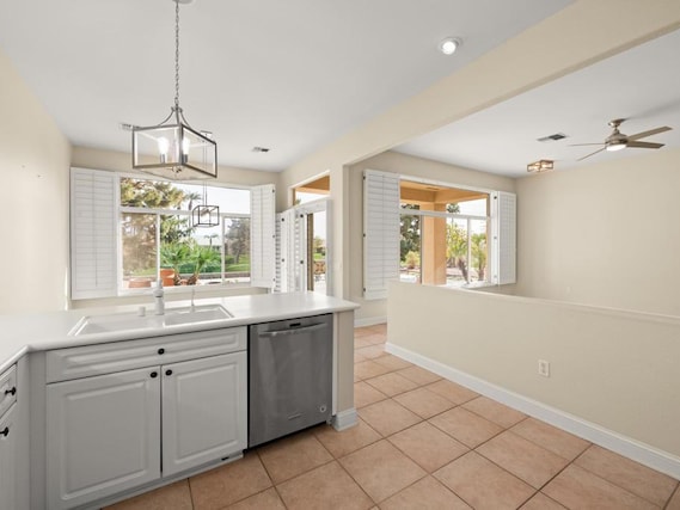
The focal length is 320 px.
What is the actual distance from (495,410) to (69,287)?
5.33 meters

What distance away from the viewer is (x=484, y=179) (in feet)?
21.3

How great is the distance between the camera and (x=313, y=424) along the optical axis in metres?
2.16

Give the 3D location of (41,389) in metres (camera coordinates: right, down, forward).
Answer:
(-1.33, 0.60, 1.38)

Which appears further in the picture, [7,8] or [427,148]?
[427,148]

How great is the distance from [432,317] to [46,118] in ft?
14.9

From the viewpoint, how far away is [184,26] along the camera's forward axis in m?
2.14

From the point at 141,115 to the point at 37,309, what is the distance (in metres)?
2.24

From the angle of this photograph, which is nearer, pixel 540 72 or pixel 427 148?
pixel 540 72

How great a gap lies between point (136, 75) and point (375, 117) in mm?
2400

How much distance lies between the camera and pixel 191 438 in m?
1.71

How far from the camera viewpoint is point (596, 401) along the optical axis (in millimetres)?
2121

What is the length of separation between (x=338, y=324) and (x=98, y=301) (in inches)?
173

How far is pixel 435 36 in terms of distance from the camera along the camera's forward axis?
2.30 meters

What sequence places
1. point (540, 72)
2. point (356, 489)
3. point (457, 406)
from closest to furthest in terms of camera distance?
point (356, 489), point (540, 72), point (457, 406)

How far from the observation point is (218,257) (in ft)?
18.8

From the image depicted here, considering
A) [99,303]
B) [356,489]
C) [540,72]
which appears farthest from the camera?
[99,303]

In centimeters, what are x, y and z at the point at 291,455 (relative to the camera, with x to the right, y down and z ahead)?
(-31, 126, 198)

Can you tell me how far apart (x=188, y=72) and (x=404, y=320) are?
3230mm

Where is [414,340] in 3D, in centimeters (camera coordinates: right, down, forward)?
(82, 96, 352)

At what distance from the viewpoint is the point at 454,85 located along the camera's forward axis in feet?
9.09

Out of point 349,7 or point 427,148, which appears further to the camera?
point 427,148

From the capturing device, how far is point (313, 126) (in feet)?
13.0
